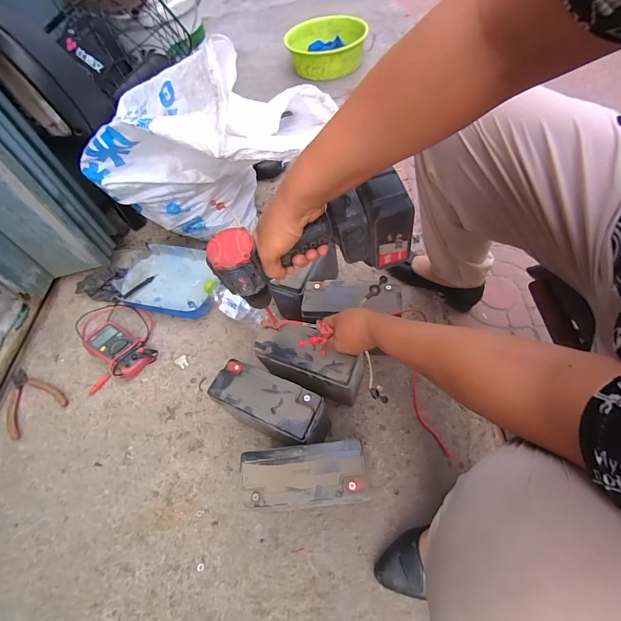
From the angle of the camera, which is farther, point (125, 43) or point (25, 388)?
point (125, 43)

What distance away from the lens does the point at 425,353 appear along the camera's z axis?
1.137 ft

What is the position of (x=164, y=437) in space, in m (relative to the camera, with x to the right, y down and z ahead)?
(-0.289, 0.251, 0.674)

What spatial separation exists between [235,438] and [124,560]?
0.25 m

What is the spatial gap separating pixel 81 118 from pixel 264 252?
66.1 centimetres

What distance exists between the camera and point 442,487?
56.7cm

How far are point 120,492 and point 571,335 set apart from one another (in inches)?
30.92

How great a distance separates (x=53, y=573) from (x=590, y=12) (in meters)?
0.92

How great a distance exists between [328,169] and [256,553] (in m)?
0.60

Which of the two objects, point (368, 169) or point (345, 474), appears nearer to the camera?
point (368, 169)

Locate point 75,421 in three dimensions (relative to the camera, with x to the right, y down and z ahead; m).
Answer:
(-0.477, 0.224, 0.696)

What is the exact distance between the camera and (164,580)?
56.1 cm

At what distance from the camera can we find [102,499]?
62.0 centimetres

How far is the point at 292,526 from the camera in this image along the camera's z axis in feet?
1.89

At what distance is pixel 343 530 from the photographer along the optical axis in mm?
560

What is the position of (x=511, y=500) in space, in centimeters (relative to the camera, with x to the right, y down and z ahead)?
(11.8, 11.1, 19.2)

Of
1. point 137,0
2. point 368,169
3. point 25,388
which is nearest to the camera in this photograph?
point 368,169

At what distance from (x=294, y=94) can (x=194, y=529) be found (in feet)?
2.69

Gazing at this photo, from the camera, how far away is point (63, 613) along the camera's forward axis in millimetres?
541

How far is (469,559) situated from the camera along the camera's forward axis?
0.18 meters

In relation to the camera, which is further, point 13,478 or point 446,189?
point 13,478

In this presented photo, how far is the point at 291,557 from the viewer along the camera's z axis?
552mm

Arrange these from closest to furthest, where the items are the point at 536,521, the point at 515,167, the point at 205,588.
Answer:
the point at 536,521 → the point at 515,167 → the point at 205,588
